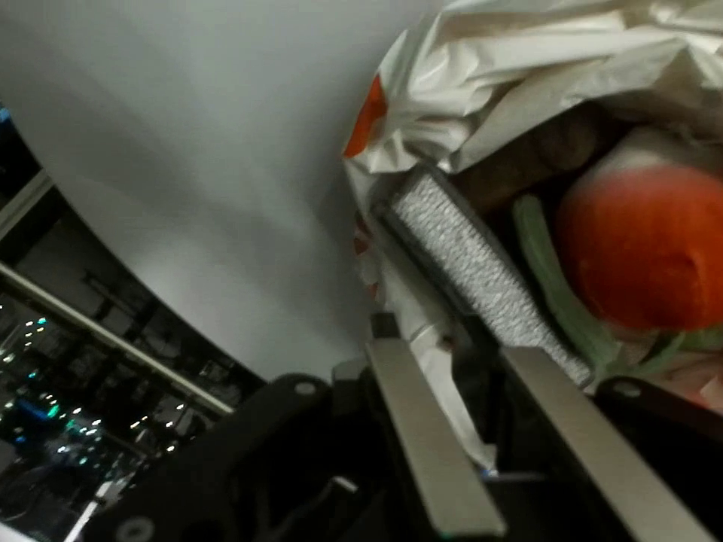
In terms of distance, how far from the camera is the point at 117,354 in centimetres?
352.4

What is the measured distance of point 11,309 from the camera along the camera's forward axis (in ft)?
10.928

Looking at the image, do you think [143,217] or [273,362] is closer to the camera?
[143,217]

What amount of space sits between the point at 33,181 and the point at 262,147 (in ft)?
10.756

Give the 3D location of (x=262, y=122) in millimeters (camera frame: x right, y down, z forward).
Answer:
(-68, -102, 374)

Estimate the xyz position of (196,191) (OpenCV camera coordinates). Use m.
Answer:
(-0.147, -0.071, 0.486)

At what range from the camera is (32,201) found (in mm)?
3061

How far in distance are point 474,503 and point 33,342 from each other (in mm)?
3889

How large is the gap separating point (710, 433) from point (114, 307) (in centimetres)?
381.2

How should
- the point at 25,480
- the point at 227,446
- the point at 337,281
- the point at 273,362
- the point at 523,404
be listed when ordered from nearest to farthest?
1. the point at 227,446
2. the point at 523,404
3. the point at 337,281
4. the point at 273,362
5. the point at 25,480

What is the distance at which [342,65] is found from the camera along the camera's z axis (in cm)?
30.8

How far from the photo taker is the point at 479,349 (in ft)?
0.490

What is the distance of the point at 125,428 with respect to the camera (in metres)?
3.556

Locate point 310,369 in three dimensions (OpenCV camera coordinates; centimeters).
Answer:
(-7.0, 13.5, 74.7)

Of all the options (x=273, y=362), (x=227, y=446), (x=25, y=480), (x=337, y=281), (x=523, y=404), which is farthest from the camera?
(x=25, y=480)

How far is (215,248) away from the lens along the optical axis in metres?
0.564

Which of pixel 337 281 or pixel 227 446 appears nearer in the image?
pixel 227 446

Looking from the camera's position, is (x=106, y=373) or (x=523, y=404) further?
(x=106, y=373)

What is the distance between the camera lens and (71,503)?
130.61 inches

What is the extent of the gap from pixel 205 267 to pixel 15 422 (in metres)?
3.442

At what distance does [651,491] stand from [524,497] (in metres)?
0.018

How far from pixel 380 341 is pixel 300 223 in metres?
0.322

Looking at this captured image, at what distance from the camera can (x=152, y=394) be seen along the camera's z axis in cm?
364.0
